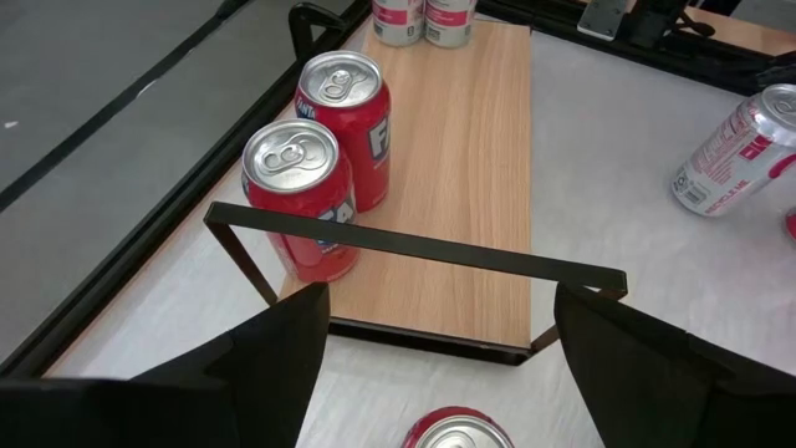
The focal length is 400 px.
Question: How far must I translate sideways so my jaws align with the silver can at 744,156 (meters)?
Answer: 0.29 m right

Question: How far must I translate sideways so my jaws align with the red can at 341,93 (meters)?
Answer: 0.05 m left

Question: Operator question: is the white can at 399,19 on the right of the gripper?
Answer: no

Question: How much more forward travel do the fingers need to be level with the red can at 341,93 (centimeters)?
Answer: 17 cm

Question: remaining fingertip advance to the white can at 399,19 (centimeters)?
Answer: 39 cm

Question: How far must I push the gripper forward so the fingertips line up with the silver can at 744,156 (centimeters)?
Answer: 25 cm

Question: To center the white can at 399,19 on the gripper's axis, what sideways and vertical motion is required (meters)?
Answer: 0.01 m left and 0.12 m up

